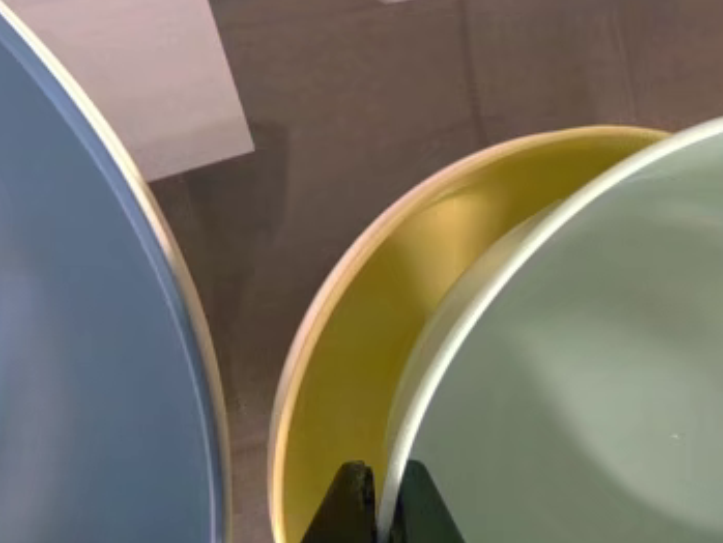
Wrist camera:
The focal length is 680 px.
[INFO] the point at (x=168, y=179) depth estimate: 155 mm.
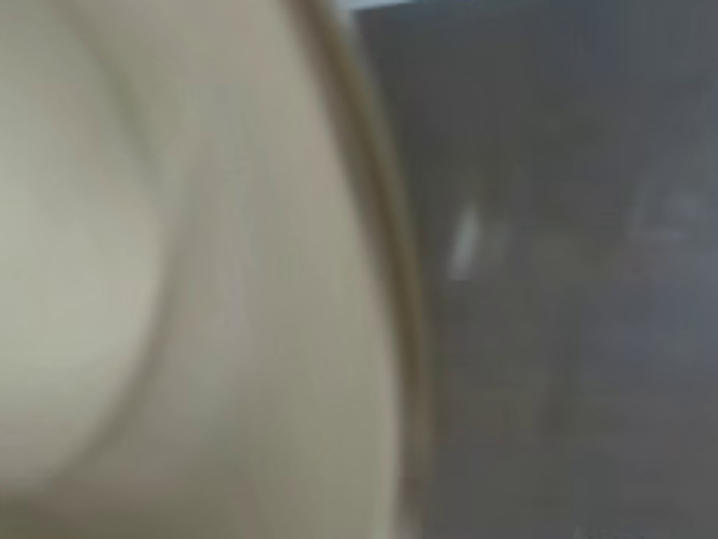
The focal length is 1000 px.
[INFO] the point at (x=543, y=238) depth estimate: 157 mm.
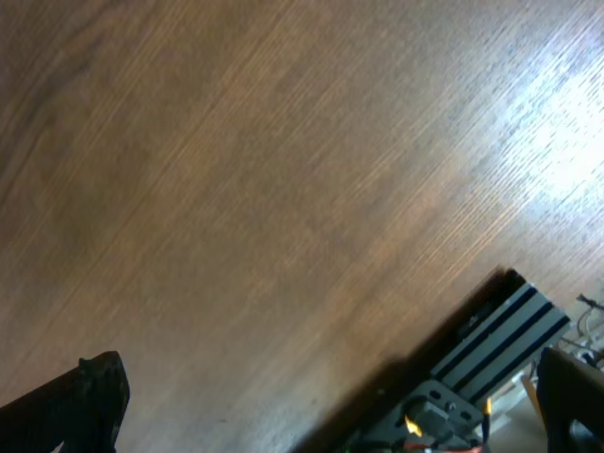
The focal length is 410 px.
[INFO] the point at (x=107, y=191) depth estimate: 288 mm.
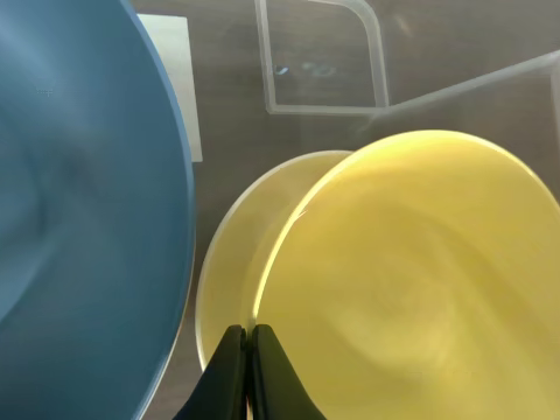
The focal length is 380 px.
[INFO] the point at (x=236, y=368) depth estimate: 70 mm.
